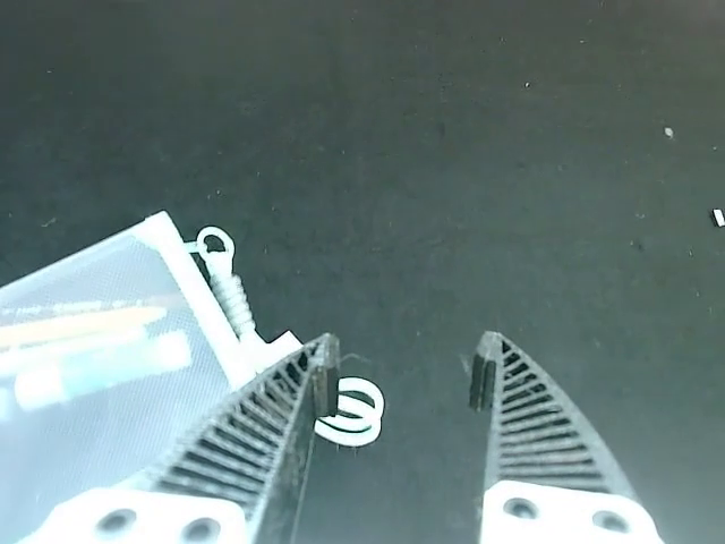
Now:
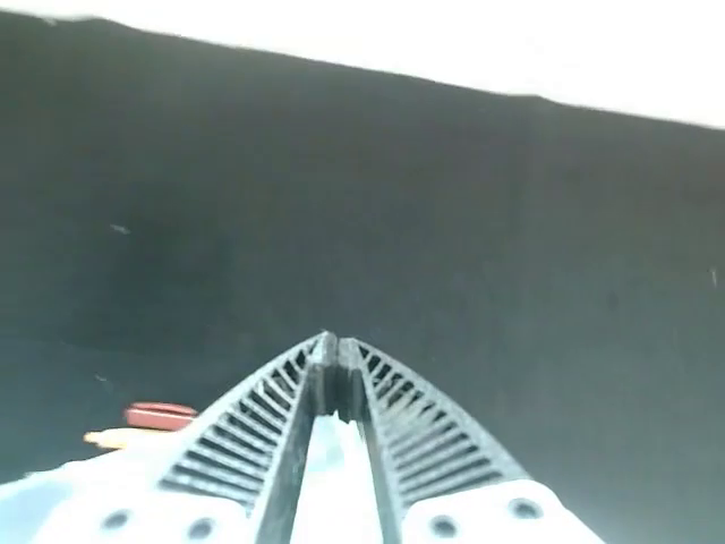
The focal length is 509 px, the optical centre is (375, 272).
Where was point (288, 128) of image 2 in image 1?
out of view
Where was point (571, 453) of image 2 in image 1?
[426, 257]
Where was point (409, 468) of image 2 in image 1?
moved
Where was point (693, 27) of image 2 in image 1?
out of view
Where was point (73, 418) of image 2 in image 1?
out of view
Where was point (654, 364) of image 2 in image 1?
[491, 159]
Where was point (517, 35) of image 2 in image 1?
out of view
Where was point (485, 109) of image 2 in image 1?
out of view
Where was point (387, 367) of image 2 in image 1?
on the gripper
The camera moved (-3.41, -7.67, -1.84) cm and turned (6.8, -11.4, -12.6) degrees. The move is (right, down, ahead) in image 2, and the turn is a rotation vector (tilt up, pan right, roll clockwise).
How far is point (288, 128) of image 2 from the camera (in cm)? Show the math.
Same point in image 1: out of view, so can't triangulate
Depth ≈ 43.2 cm
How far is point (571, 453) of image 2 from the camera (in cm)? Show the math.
Same point in image 1: (426, 257)
Lens distortion: small
Corrected for the turn = (426, 257) rotated by (-6.8, 11.4, 12.6) degrees = (527, 341)
Shift in y = 341 − 453 = -112 px
Pixels from centre = 341 − 272 = 69 px
Depth = (focal length × move down − pixels from centre × move ahead) / shift = (509 × (-7.67) − 69 × (-1.84)) / (-112) = (-3904.03 − (-126.96)) / (-112) = -3777.07 / (-112) = 33.7 cm
